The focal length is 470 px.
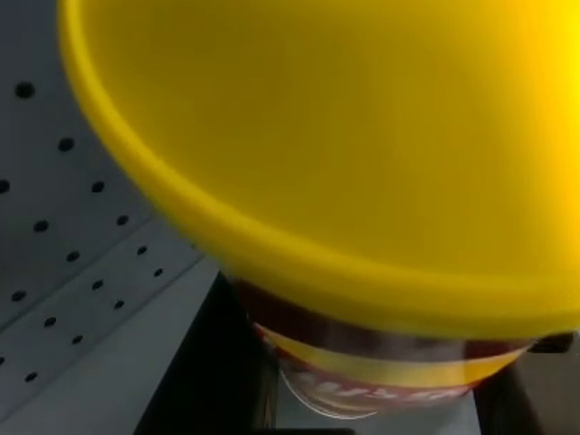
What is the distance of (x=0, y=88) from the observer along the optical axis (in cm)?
17.1

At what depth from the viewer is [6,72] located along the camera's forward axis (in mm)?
170

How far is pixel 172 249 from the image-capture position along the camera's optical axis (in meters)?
0.261

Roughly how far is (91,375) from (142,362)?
27 millimetres

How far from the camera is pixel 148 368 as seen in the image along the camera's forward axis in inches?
9.58

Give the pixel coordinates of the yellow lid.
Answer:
(448, 121)

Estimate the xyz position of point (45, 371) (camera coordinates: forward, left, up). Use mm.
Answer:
(242, 121, -77)

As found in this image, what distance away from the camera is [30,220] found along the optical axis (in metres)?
0.201

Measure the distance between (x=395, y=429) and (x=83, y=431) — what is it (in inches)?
5.84

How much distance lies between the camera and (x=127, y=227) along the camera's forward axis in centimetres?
23.4

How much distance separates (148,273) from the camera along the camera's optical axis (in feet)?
0.843

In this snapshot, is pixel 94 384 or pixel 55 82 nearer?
pixel 55 82

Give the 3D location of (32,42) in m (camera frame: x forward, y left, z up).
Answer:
(0.170, 0.088, 0.060)

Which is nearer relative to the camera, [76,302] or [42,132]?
[42,132]

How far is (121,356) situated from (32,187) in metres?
0.102

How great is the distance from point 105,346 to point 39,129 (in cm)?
12.2

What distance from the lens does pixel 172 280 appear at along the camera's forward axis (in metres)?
0.271
